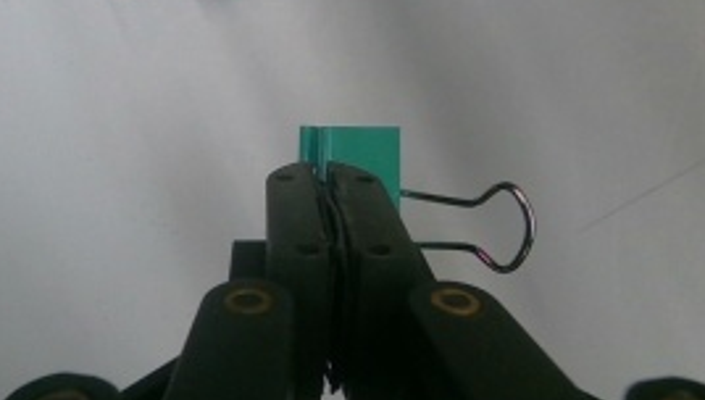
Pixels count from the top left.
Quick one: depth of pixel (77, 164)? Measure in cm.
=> 18.2
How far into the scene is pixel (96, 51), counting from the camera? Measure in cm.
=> 18.4
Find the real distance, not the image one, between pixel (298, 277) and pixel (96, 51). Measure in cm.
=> 14.3
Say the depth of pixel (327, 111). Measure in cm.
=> 20.0
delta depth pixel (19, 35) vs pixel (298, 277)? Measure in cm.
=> 9.7
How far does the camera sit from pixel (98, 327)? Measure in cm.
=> 18.2
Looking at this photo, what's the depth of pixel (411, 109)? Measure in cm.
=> 20.6
